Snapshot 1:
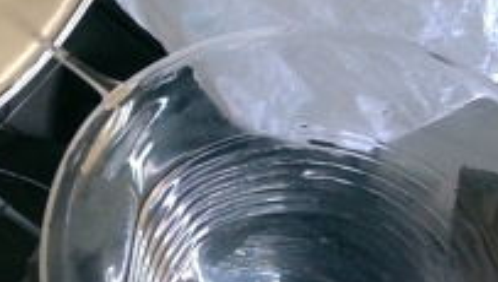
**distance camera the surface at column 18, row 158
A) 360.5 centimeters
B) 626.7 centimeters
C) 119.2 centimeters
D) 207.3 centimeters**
D) 207.3 centimeters

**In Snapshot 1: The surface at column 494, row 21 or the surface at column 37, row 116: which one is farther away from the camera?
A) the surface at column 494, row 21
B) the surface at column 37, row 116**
B) the surface at column 37, row 116

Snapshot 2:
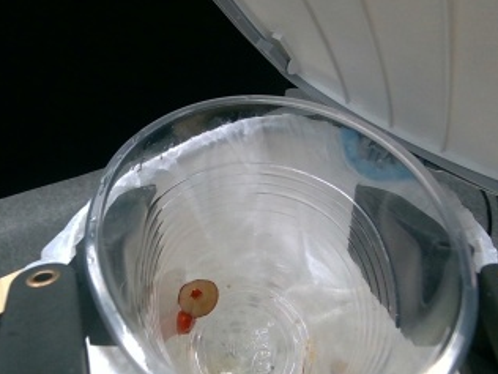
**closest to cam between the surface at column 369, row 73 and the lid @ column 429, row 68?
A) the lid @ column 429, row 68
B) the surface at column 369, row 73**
A) the lid @ column 429, row 68

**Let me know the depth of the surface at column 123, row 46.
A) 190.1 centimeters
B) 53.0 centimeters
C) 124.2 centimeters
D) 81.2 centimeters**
D) 81.2 centimeters

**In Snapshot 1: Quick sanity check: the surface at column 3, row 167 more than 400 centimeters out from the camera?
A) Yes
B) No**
B) No

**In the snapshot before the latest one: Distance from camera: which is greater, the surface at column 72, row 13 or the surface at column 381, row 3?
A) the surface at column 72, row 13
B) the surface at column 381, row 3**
B) the surface at column 381, row 3

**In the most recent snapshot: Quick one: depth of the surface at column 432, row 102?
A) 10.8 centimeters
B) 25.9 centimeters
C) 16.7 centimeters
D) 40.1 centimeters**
C) 16.7 centimeters

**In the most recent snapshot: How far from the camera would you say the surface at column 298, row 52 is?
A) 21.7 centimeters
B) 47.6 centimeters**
A) 21.7 centimeters

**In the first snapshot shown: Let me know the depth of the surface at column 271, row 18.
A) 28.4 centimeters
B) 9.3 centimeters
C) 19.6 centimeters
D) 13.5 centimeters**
C) 19.6 centimeters

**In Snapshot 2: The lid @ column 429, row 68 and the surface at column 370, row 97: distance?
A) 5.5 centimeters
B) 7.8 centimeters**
A) 5.5 centimeters

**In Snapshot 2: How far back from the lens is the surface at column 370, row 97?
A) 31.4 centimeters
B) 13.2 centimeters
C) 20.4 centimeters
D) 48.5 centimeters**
C) 20.4 centimeters

